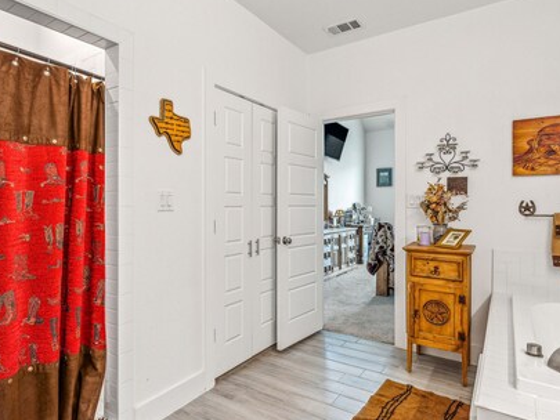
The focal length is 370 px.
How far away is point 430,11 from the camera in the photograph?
9.85ft

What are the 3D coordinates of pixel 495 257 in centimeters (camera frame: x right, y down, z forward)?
(159, 36, 292)

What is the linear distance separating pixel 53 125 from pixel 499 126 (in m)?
3.00

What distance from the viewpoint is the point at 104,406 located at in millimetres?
1913

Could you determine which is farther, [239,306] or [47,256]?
[239,306]

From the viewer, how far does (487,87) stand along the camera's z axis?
295 centimetres

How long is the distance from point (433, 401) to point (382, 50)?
9.10 feet

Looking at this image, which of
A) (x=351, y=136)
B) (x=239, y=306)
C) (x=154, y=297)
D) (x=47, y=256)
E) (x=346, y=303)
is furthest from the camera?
(x=351, y=136)

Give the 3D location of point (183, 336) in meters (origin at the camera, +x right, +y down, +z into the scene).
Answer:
(-0.62, 0.80, 2.27)

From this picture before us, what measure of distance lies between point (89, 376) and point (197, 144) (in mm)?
1468

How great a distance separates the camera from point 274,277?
321 cm

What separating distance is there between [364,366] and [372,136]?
6559 millimetres

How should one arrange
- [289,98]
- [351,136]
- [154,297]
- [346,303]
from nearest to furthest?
[154,297], [289,98], [346,303], [351,136]

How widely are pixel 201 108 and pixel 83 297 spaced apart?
4.46 ft

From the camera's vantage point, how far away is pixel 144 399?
2002 millimetres

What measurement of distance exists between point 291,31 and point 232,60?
31.8 inches

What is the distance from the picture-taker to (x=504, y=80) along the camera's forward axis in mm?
2897

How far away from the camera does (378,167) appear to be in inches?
335

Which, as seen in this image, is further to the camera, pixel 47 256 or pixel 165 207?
pixel 165 207

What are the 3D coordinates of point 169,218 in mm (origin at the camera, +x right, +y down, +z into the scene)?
(-674, 54, 2158)

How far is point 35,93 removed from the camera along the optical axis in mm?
1623

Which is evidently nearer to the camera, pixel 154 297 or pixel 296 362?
pixel 154 297

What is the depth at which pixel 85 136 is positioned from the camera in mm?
1783
